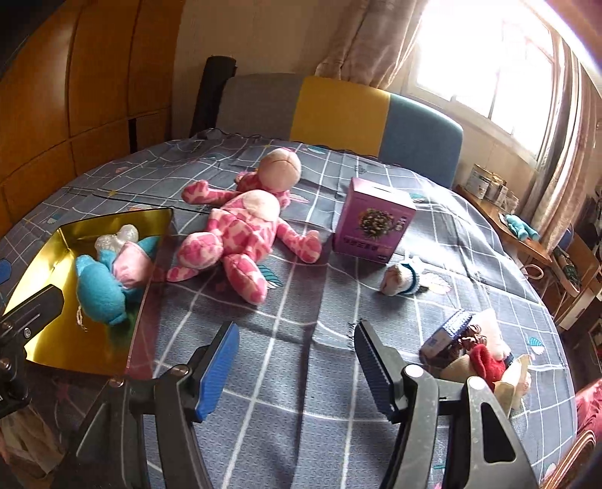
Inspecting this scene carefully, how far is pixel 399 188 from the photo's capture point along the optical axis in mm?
616

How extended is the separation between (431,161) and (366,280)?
79.3 cm

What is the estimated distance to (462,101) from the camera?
80.0 cm

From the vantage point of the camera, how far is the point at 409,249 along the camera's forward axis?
44.0cm

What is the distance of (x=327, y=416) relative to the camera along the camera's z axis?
0.606ft

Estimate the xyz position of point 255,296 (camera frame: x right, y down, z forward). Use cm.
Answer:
(-4.5, 3.7, 25.2)

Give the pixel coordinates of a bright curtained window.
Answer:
[485,60]

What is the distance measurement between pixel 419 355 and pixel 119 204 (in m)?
0.658

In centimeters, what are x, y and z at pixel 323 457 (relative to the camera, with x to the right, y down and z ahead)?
(2.5, 17.7, 15.3)

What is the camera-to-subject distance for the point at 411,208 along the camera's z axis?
12.11 inches

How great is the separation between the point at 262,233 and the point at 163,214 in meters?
0.180

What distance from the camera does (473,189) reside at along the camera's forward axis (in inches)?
36.84

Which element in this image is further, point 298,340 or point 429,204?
point 429,204

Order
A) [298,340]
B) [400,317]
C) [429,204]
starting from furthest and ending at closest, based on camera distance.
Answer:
[429,204] > [400,317] > [298,340]

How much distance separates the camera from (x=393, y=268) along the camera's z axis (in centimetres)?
31.3

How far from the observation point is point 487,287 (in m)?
0.383

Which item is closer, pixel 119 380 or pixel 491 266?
pixel 119 380

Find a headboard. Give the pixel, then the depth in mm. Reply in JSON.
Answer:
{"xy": [339, 113], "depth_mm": 794}

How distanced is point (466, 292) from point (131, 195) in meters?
0.782
